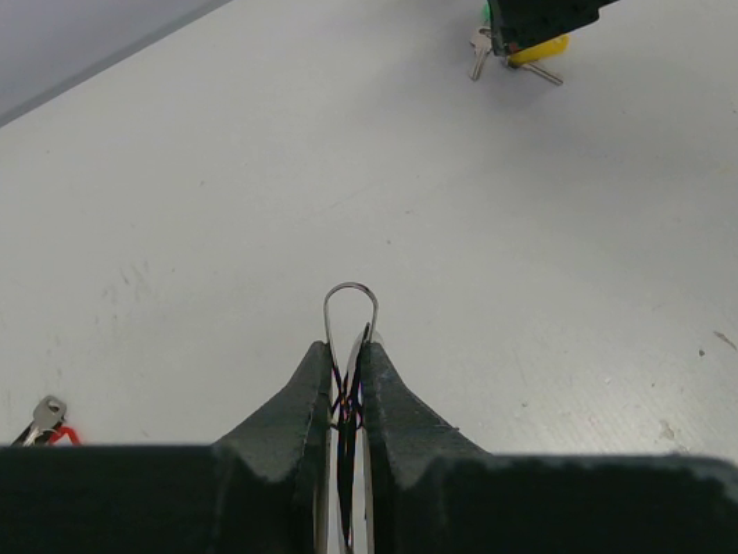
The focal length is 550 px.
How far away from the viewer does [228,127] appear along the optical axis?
465 millimetres

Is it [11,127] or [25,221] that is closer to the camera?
[25,221]

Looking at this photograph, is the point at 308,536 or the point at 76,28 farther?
the point at 76,28

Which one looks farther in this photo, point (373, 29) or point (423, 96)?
point (373, 29)

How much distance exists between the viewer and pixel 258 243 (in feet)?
1.37

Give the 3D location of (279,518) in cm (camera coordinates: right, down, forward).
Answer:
(-0.9, 2.4, 5.4)

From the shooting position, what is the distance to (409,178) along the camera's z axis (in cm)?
41.4

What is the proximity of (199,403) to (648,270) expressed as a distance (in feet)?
1.04

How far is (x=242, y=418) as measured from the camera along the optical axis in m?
0.37

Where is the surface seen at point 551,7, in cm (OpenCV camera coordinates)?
(11.0, -16.3, 33.3)

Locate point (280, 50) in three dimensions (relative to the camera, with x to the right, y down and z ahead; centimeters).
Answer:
(-7.9, -20.2, 48.5)

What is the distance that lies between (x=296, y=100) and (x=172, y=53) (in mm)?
147

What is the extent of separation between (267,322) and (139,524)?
0.37 metres

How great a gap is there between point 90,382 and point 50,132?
0.26 meters

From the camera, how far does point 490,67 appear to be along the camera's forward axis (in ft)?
1.43

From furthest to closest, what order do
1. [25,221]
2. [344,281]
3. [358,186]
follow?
1. [25,221]
2. [358,186]
3. [344,281]

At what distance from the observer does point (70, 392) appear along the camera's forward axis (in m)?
0.40

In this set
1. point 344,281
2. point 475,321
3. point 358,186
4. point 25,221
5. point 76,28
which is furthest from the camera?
point 76,28

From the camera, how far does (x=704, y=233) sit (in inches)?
14.12

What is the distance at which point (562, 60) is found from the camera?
1.399 ft

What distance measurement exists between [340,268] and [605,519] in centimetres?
36.8

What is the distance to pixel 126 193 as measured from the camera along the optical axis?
1.508 ft

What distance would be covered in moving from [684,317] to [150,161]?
0.42 m
